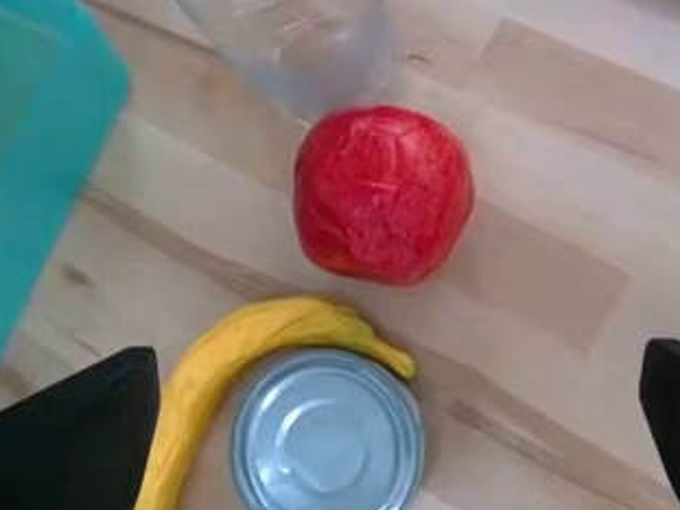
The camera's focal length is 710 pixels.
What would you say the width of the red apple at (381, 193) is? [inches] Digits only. 2.9
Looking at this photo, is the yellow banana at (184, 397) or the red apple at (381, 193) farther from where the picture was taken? yellow banana
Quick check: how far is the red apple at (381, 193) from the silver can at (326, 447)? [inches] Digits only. 4.6
